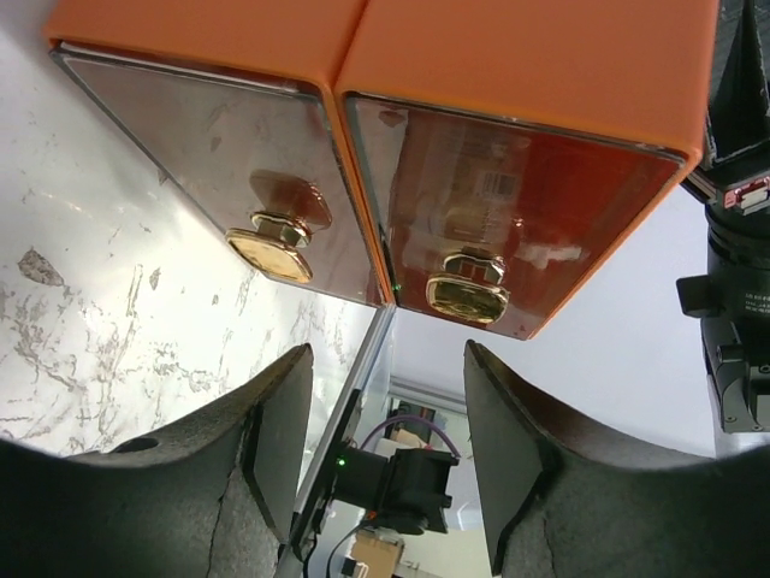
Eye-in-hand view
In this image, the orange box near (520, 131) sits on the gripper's right.
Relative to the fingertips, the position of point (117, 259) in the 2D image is higher.
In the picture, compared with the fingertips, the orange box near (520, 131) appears higher.
